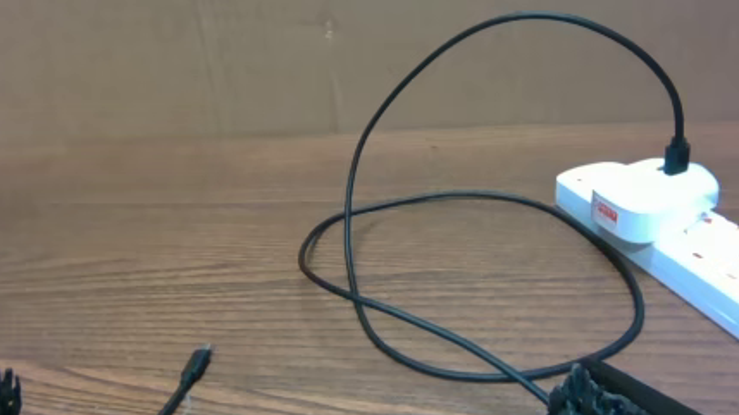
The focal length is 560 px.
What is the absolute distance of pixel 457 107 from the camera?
2.015 ft

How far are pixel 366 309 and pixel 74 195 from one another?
381 mm

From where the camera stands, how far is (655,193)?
1.221 ft

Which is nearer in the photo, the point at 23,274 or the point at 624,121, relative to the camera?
the point at 23,274

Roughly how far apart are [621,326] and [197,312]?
0.891 feet

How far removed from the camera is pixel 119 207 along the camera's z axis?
0.541 m

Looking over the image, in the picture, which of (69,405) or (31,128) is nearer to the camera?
(69,405)

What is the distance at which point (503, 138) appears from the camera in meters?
0.585

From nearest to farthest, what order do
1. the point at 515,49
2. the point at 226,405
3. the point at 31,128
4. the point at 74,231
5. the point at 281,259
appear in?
the point at 226,405, the point at 281,259, the point at 74,231, the point at 515,49, the point at 31,128

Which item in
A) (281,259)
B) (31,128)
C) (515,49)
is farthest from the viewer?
(31,128)

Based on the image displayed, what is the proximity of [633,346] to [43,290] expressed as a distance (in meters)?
0.421

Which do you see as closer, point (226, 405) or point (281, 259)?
point (226, 405)

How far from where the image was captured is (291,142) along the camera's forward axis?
634 millimetres

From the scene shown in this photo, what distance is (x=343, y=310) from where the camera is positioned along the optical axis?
1.252 ft

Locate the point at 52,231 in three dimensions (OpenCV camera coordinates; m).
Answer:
(-0.307, 0.024, 0.509)

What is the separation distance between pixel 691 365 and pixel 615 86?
0.335 meters

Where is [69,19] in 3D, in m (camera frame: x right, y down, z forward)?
(-0.366, -0.230, 0.631)

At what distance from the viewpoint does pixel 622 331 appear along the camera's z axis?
0.348 m

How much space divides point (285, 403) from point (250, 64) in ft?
1.385

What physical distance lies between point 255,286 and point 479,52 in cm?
33.9

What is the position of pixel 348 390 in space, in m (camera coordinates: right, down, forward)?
(-0.013, 0.103, 0.324)

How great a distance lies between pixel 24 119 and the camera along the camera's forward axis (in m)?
0.714

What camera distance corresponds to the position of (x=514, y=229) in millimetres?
445
